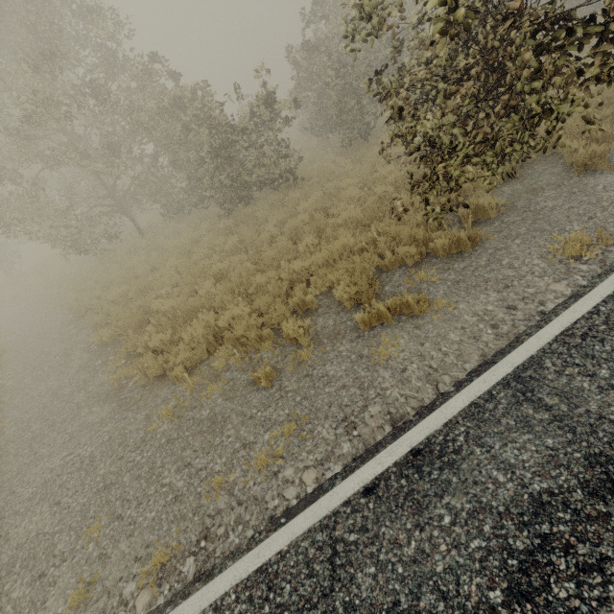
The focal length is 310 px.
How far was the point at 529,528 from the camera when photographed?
7.36 ft

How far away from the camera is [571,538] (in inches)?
83.4

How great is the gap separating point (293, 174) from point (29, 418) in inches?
439

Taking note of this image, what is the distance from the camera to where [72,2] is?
39.0 feet

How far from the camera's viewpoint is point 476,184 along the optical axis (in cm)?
728

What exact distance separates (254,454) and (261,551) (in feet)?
3.69

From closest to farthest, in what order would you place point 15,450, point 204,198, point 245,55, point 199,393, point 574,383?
1. point 574,383
2. point 199,393
3. point 15,450
4. point 204,198
5. point 245,55

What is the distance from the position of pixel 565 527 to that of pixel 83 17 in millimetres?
18999

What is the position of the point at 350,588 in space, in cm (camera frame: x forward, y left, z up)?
(238, -34, -218)

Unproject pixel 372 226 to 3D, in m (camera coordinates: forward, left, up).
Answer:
(6.62, -1.42, 1.73)

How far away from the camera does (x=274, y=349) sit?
17.6ft

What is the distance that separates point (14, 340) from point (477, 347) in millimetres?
16758

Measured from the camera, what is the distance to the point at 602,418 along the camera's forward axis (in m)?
2.59

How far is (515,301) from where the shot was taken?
4.14 meters

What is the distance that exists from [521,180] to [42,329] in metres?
16.7

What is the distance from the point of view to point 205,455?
416 centimetres

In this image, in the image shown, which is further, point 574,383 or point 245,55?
point 245,55

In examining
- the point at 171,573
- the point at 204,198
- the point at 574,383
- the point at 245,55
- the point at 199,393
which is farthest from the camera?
the point at 245,55

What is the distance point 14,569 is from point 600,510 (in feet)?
20.9

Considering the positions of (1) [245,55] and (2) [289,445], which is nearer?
(2) [289,445]

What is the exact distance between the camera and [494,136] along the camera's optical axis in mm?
4395

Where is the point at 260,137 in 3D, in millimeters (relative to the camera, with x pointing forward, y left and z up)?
(11273, 1709, 6218)

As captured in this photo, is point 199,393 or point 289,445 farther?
point 199,393
